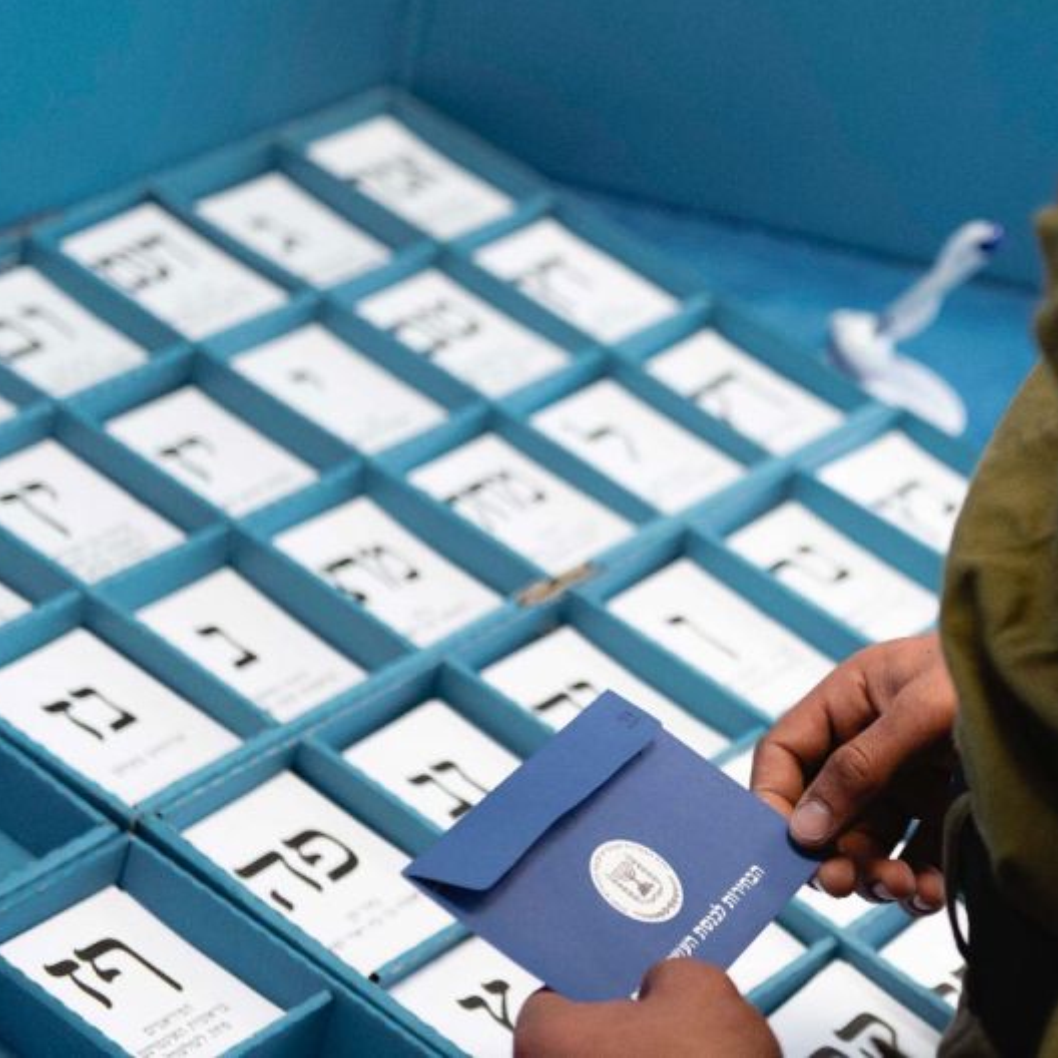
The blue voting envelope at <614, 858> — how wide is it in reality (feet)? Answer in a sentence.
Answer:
I'd estimate 0.3 feet.
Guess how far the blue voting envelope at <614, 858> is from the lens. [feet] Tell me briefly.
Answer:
Roughly 4.1 feet from the viewpoint.
